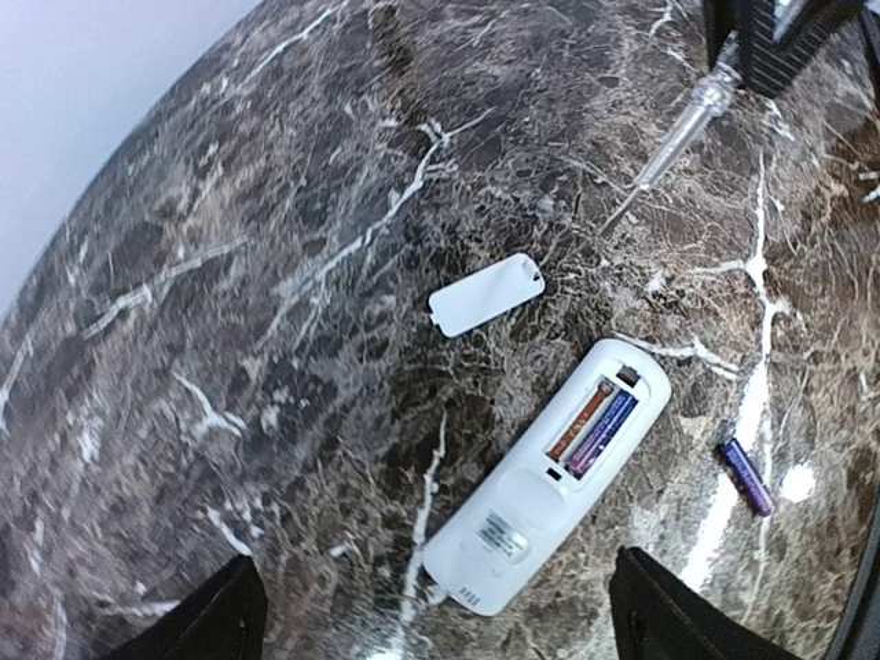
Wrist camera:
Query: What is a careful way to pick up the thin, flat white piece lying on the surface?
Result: Grip it gently by its long edges so the thin piece does not bend or its small tabs snap.
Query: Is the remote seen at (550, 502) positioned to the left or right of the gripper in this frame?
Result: right
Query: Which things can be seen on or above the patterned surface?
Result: White remote, its battery cover, batteries, a pointed tool, black gripper parts
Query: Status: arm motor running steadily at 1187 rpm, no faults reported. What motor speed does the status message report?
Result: The reported motor speed is 1187 rpm.
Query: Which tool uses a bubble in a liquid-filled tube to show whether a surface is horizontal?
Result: A spirit level does this.
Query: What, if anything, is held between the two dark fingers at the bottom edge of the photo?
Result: Nothing is held between them.
